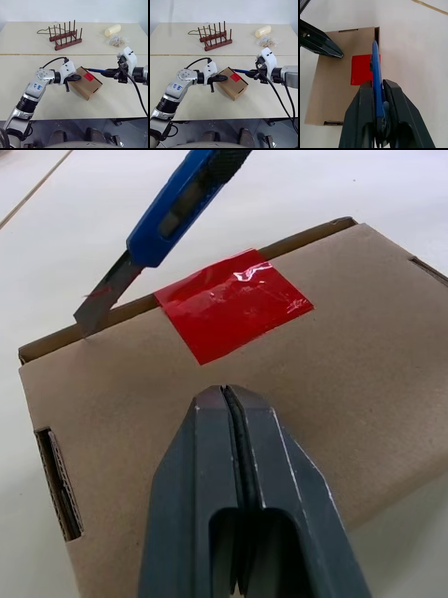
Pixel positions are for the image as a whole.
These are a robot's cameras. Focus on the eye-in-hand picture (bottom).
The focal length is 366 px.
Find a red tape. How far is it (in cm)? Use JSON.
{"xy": [232, 303], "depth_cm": 12.7}
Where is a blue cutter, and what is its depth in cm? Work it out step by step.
Pixel: (180, 201)
Edges: (140, 219), (173, 246)
Span in pixels = sqrt((173 - 140)^2 + (246 - 219)^2) = 43 px
Actual span: about 1.3 cm
Distance from the camera = focal length * actual span / span in pixels = 366 * 1.3 / 43 = 11.1 cm
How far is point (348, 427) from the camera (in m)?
0.101
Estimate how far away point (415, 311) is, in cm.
12.2
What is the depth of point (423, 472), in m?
0.091
